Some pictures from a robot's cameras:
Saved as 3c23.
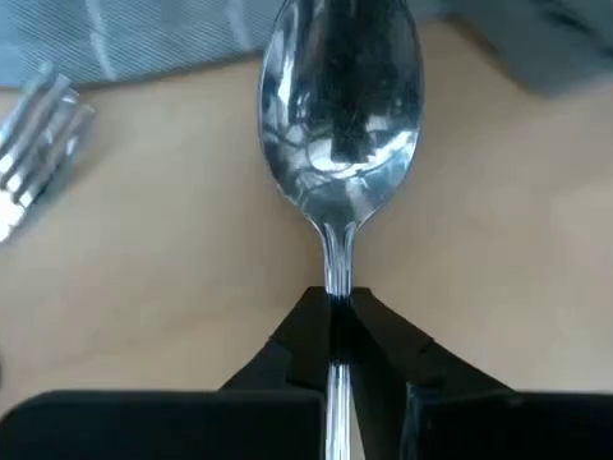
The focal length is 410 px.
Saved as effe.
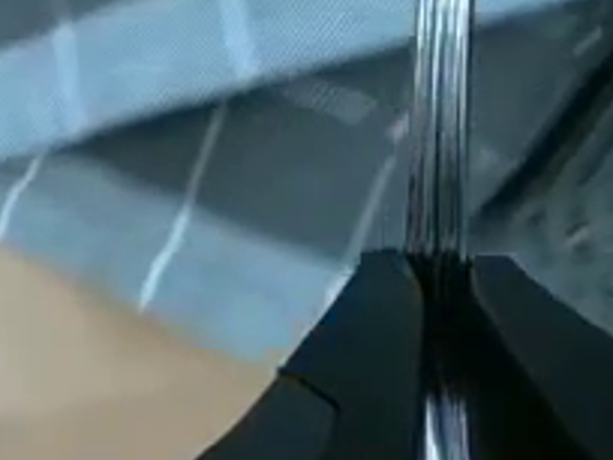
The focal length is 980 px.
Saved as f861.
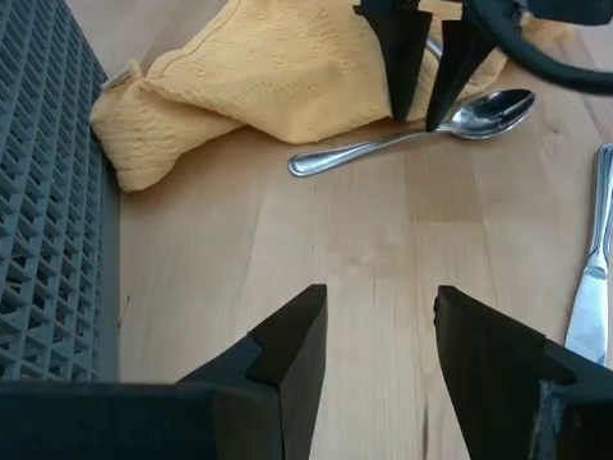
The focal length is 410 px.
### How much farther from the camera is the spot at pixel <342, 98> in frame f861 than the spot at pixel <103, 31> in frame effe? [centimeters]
11.8

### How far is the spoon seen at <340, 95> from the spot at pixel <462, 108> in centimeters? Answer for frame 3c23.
4.0

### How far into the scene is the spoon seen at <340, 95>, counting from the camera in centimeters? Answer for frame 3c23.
9.7

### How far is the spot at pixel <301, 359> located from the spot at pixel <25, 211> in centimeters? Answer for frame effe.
12.8

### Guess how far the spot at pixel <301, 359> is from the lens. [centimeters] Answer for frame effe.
7.9

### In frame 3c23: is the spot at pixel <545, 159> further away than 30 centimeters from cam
no

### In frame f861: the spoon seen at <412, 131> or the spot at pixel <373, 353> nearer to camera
spot at pixel <373, 353>

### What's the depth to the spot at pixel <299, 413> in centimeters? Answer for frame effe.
6.9

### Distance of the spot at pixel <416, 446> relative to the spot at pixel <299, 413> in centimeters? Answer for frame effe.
0.8

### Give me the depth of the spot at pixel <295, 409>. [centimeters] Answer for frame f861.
7.0

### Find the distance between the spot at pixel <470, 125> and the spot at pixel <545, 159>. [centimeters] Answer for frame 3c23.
2.4

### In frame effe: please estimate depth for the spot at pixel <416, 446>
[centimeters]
6.8

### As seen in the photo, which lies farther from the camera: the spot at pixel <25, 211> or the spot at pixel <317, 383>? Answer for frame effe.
spot at pixel <25, 211>

